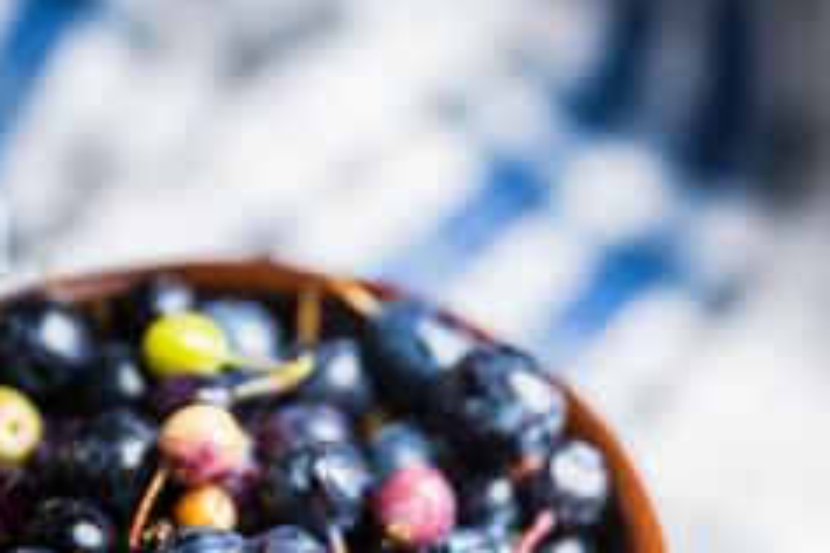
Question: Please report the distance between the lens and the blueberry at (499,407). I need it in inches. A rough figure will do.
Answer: Looking through the camera, the blueberry at (499,407) is about 12 in away.

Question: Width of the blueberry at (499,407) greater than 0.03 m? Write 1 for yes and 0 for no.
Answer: 0

